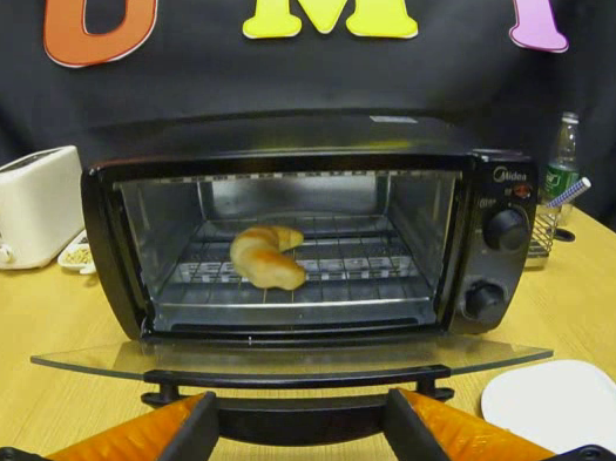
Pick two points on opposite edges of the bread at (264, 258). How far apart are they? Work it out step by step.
Actual span ≈ 5.5 cm
Opposite edges: (230, 258), (295, 258)
Apparent span = 295 − 230 = 65 px
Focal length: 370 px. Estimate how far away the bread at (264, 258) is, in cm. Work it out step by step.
Depth = focal length × actual span / apparent span = 370 × 5.5 / 65 = 31.3 cm
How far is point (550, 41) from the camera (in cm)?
54.8
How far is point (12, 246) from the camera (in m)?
0.384
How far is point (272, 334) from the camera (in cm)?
28.6
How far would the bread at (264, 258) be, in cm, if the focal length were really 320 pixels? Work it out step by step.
Depth = focal length × actual span / apparent span = 320 × 5.5 / 65 = 27.1 cm
